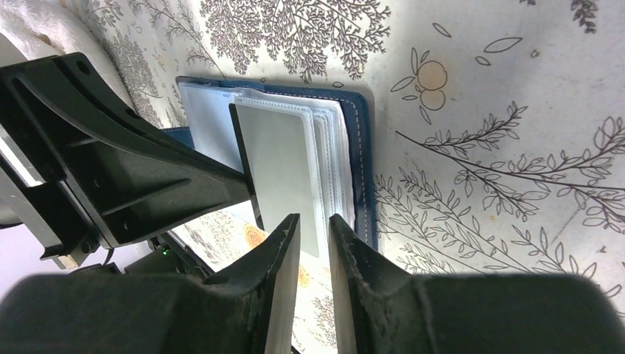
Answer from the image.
Q: Compared with point (3,206), is point (309,51) closer to the camera?
(A) No
(B) Yes
A: B
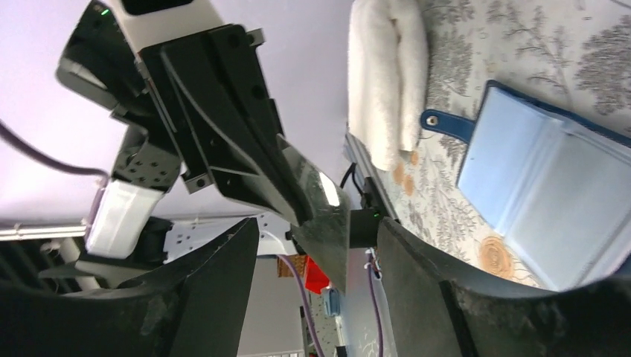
Q: Compared with point (225,323), is point (439,125) closer to the camera?
(A) No
(B) Yes
A: A
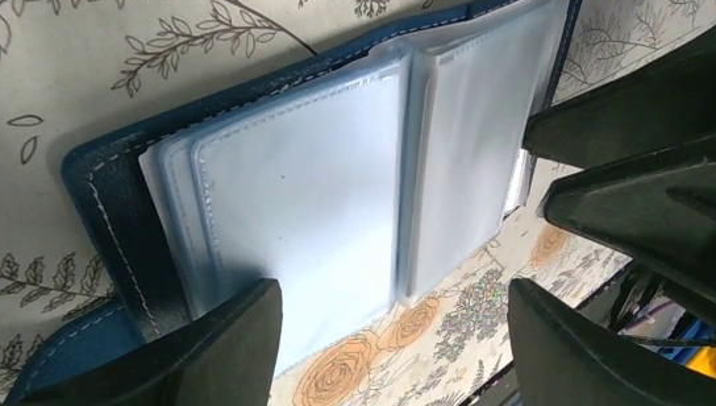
Q: Compared with point (238,376), is point (350,384) closer to the camera?
(A) No
(B) Yes
A: A
